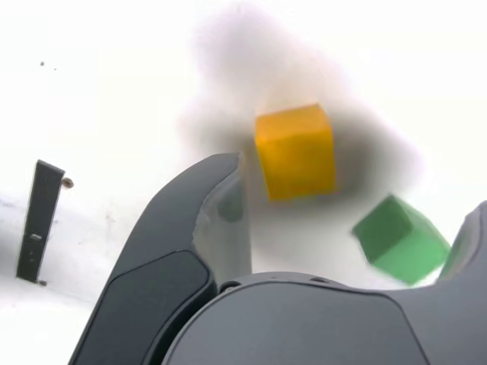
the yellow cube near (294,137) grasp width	39mm.
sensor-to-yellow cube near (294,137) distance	155mm.
